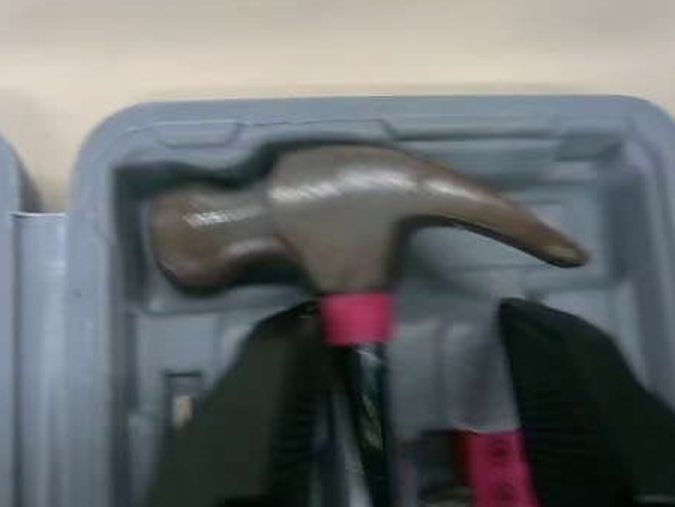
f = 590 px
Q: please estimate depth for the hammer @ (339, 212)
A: Close to 10.1 centimeters.
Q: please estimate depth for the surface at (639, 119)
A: Close to 11.7 centimeters.
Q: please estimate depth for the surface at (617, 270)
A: Close to 12.4 centimeters.
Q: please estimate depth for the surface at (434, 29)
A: Close to 14.5 centimeters.
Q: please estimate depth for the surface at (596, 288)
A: Close to 12.4 centimeters.
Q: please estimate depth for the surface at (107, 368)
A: Close to 10.8 centimeters.
